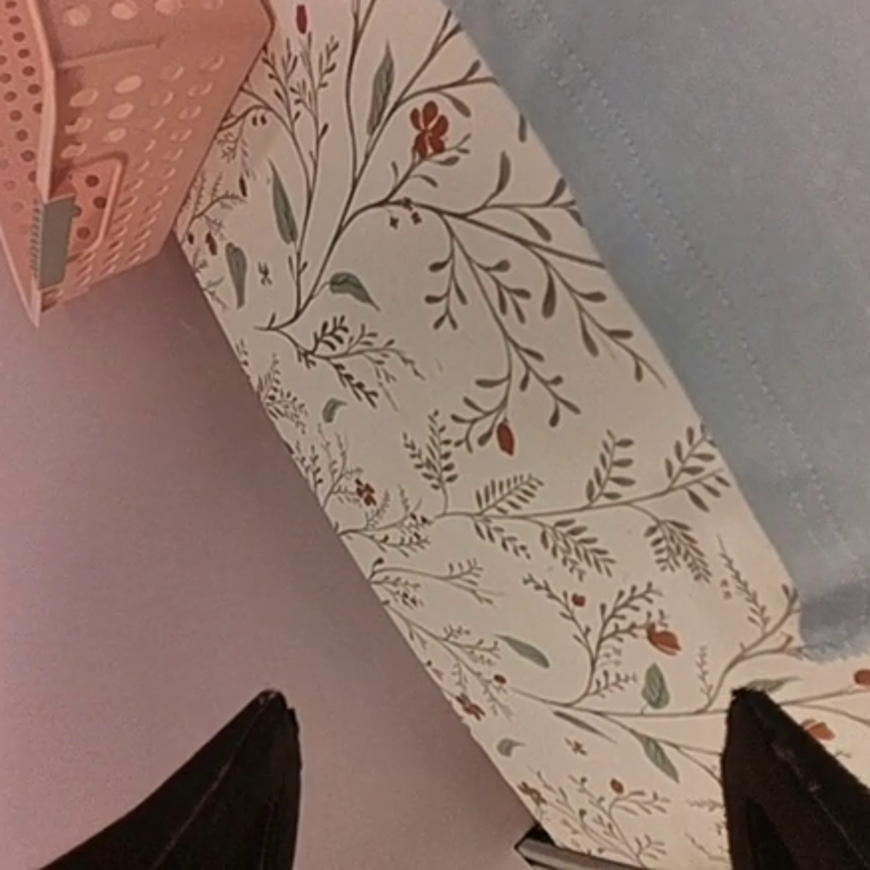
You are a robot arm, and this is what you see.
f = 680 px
Measure the gap from the fingertips to the pink perforated plastic basket at x=108, y=34. Report lengths in centimeters. A rough figure will do.
~20 cm.
